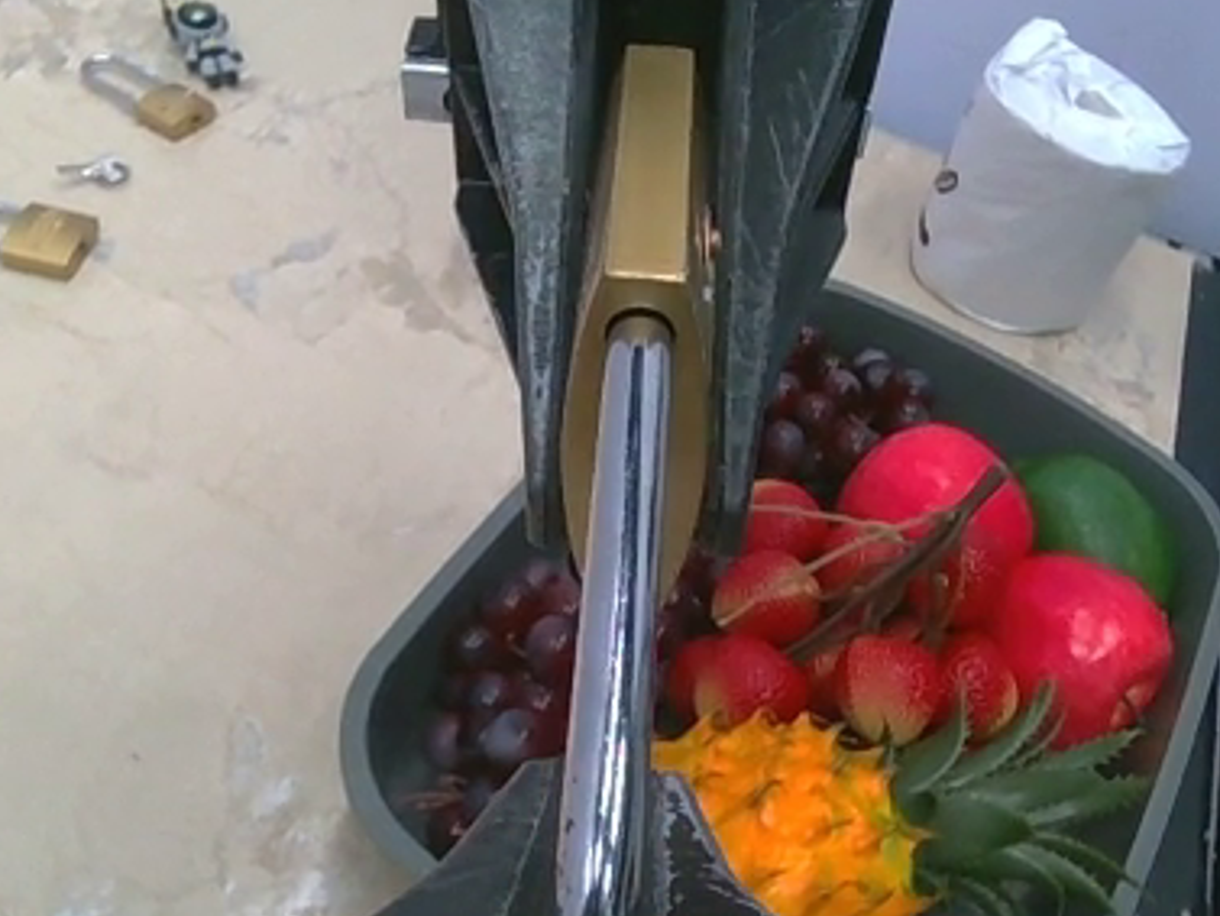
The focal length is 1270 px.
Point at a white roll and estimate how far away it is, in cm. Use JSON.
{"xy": [1063, 156], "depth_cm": 60.8}
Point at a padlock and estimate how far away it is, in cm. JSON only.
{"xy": [43, 237], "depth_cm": 57.0}
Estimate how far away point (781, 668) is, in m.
0.437
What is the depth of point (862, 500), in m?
0.507
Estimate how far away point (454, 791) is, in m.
0.422
